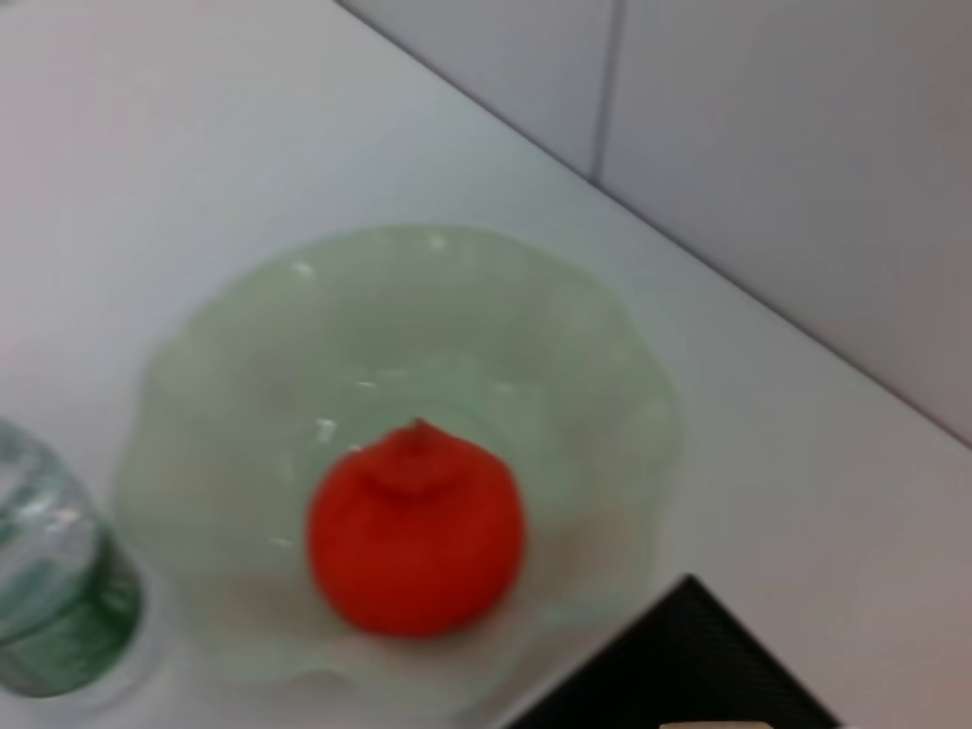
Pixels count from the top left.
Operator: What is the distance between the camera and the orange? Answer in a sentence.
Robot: The picture puts the orange at a depth of 33.2 cm.
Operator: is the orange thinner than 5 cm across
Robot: No.
